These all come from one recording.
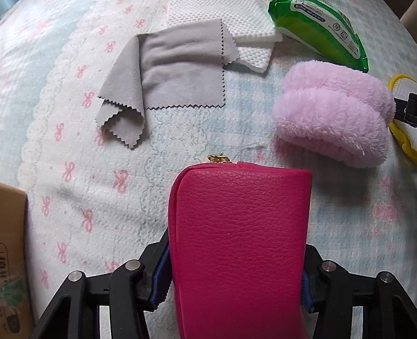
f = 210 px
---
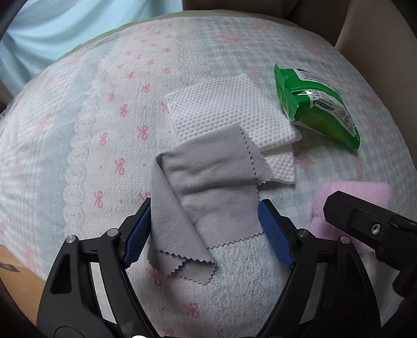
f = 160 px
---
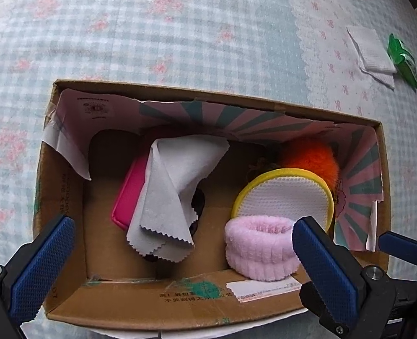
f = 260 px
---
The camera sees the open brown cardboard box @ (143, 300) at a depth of 0.187 meters.
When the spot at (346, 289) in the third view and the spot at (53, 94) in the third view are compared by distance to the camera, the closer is the spot at (346, 289) in the third view.
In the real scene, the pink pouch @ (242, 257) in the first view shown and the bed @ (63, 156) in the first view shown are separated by 0.147 meters, point to point.
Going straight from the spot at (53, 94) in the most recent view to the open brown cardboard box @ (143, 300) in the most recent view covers 0.173 meters.
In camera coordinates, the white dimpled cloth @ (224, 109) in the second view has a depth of 0.136 meters.
